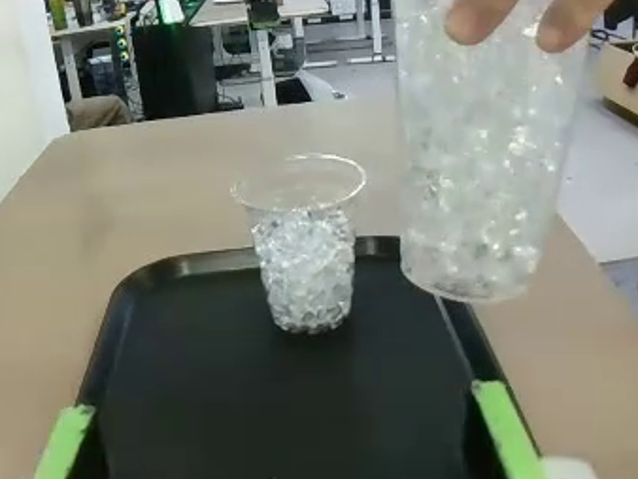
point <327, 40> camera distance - 535.3 cm
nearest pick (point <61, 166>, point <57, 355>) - Point <57, 355>
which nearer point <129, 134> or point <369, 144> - Point <369, 144>
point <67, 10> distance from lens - 301.2 cm
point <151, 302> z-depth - 51.9 cm
